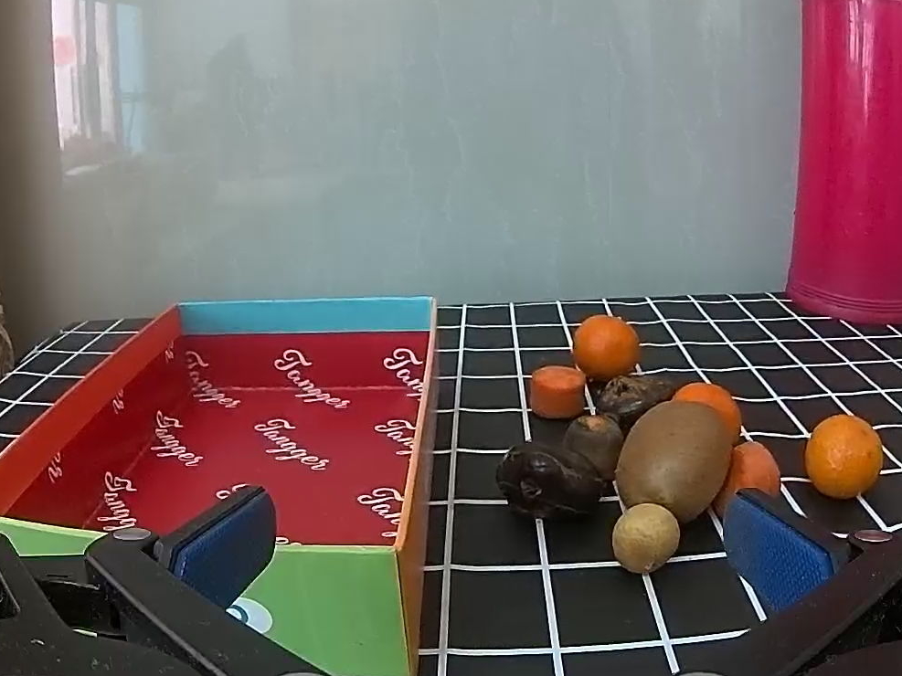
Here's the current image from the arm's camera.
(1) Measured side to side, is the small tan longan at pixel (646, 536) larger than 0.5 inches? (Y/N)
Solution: Y
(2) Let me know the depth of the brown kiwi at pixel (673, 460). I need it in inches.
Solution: About 10.4 inches
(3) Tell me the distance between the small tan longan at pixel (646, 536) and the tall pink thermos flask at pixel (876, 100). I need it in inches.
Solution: About 16.4 inches
